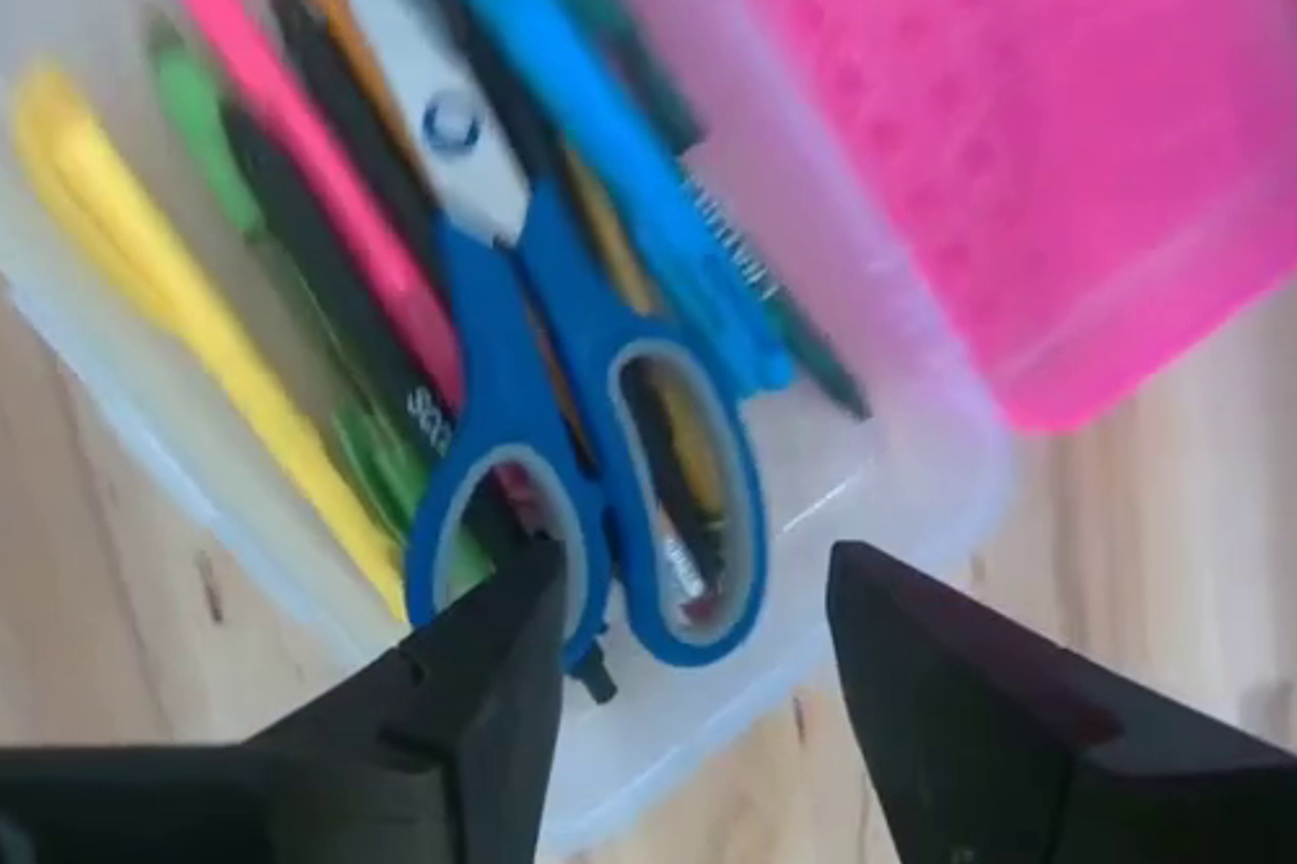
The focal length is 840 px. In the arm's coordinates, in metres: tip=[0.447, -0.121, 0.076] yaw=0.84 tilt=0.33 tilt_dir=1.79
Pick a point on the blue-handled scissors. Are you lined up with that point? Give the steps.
Blue-handled scissors: at (564, 426)
Where the gripper would land: (613, 499)
Error right in the picture: about -0.009 m
Error up in the picture: about 0.015 m
Picture right, in the arm's axes = (cos(yaw), sin(yaw)) = (cos(0.84), sin(0.84)) = (0.667, 0.745)
Picture up, in the arm's axes = (-sin(yaw), cos(yaw)) = (-0.745, 0.667)
Move = error right * picture right + error up * picture up = -0.009 * (0.667, 0.745) + 0.015 * (-0.745, 0.667) = (-0.017, 0.003) m
Goal = tip + move = (0.447, -0.121) + (-0.017, 0.003) = (0.430, -0.118) m
Length of the move = sqrt((-0.017)^2 + 0.003^2) = 0.017 m
Lined up (within 0.02 m)? 0.017 < 0.02, so yes
